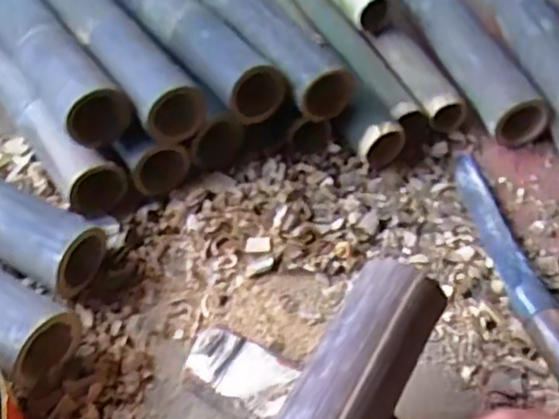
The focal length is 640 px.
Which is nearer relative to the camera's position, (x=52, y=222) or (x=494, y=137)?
(x=52, y=222)

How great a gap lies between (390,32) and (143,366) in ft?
1.72

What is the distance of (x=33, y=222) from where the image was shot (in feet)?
2.06

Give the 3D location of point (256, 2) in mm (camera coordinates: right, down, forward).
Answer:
(-29, -268, 834)

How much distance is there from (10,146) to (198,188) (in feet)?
0.89

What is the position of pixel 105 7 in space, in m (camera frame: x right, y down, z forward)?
(-0.230, -0.267, 0.846)

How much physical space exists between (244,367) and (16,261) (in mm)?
258

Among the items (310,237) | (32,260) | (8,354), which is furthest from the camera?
(310,237)

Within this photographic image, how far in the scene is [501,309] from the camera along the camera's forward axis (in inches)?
25.40

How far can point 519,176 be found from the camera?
0.76 meters

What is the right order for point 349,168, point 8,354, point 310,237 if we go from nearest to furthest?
1. point 8,354
2. point 310,237
3. point 349,168

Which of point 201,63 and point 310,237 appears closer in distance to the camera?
point 310,237

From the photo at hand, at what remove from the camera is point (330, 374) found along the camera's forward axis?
47.1 cm

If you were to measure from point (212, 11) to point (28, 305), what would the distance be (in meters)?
0.44

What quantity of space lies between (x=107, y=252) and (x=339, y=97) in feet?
0.99

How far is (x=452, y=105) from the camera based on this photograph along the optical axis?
77.5 centimetres

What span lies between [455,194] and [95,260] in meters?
0.40

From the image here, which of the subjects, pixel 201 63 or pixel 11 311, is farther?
pixel 201 63

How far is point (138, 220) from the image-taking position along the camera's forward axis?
0.72 meters

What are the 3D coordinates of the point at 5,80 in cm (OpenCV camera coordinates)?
(-34.0, -15.9, 79.0)

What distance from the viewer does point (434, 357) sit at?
62.1 centimetres

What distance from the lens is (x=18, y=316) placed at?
1.788 feet

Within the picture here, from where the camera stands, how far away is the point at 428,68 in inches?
31.81
